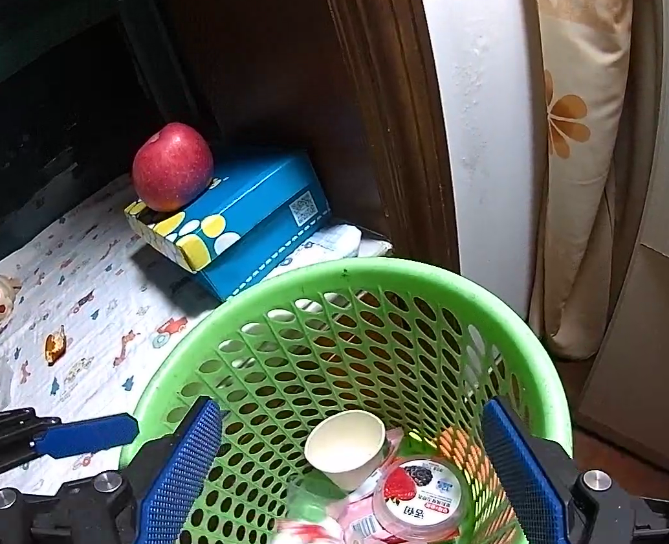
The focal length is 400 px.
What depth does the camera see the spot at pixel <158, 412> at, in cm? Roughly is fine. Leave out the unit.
25

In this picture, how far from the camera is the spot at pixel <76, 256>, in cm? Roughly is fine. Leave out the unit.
64

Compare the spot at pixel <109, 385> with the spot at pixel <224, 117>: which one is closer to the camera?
spot at pixel <109, 385>

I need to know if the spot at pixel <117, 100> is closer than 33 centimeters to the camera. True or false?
false

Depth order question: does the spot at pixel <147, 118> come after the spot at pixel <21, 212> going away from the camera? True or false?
true

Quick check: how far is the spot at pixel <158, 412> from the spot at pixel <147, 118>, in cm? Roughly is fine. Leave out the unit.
85

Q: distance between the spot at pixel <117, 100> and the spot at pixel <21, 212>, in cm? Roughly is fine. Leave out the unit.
35

